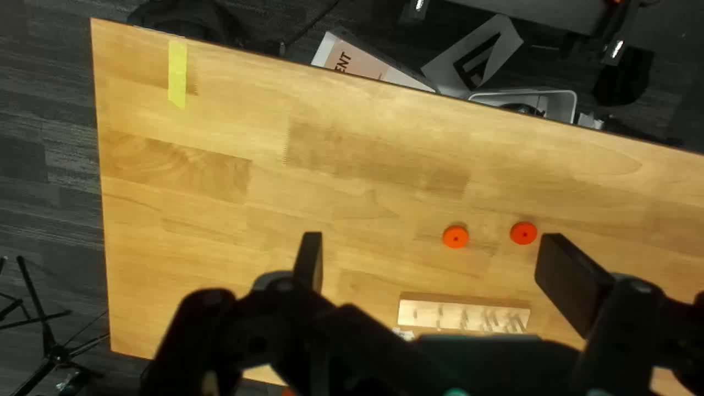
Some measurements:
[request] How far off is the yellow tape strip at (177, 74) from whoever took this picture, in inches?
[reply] 22.0
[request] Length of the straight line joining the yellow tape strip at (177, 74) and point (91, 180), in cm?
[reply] 121.4
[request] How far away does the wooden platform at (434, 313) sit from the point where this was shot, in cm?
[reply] 68.8
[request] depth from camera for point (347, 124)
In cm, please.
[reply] 57.1
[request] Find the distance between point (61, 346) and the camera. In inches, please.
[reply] 68.7
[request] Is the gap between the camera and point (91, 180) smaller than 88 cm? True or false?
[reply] False.
